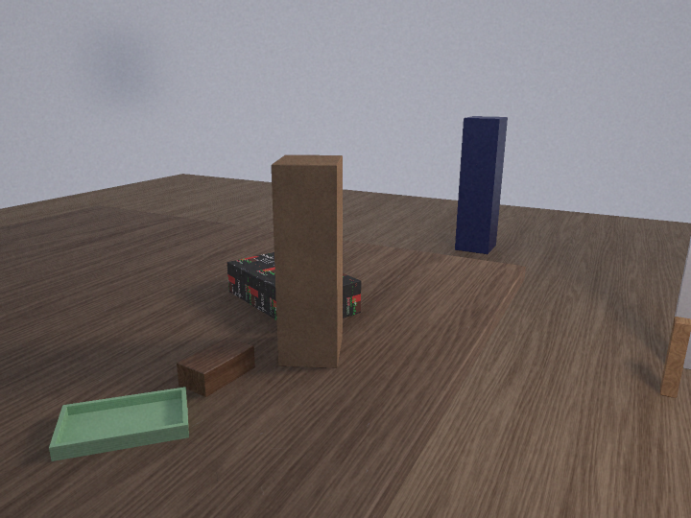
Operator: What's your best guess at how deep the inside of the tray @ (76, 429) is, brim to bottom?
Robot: 1.0 centimeters.
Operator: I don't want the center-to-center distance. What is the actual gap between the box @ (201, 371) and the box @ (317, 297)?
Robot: 2.8 centimeters.
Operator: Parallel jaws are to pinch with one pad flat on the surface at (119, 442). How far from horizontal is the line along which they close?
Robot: 0°.
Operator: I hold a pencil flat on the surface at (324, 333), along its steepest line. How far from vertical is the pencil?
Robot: 0°.
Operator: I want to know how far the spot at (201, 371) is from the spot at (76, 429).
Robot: 13.0 centimeters.
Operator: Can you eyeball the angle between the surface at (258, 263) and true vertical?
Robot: 90°.
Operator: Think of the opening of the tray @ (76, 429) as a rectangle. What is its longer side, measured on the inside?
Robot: 11.2 centimeters.
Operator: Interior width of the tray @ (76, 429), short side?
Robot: 6.3 centimeters.
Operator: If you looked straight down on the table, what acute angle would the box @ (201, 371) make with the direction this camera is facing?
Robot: 33°.
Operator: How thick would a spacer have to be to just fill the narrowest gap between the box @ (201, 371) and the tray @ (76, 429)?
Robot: 1.3 centimeters.
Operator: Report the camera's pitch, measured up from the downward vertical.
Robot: 72°.
